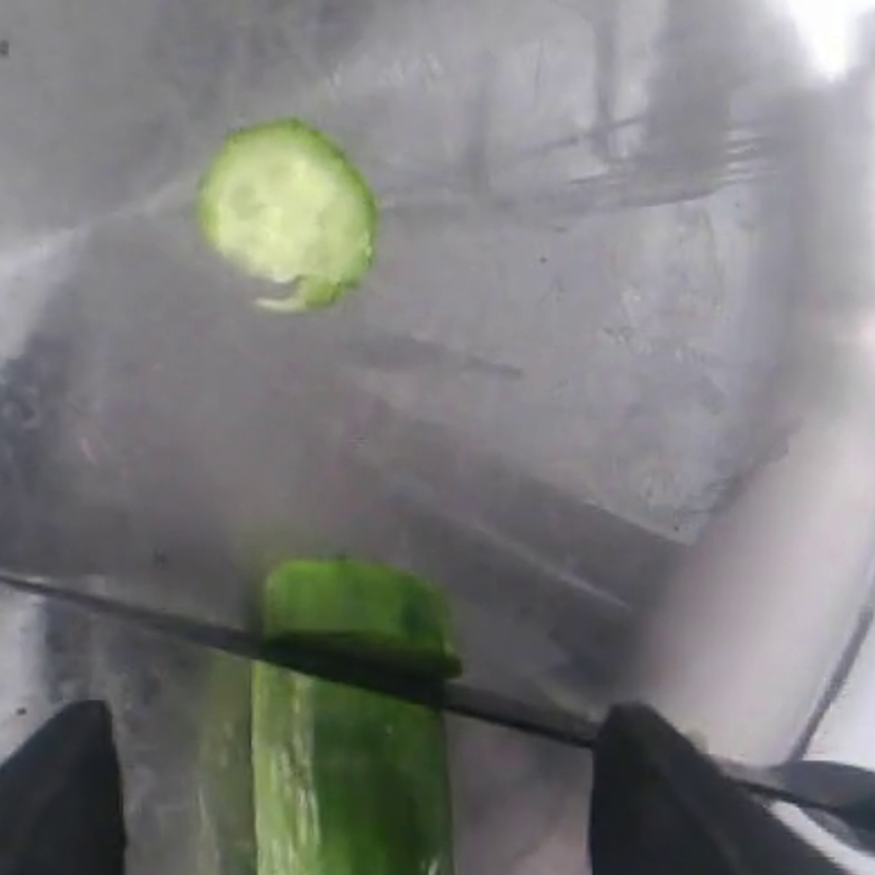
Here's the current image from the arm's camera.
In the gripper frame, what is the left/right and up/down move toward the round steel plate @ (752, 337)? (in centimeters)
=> right: 6.4cm and up: 3.2cm
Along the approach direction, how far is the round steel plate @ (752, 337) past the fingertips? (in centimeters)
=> roughly 7.6cm
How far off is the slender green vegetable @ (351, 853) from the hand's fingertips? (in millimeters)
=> roughly 8mm
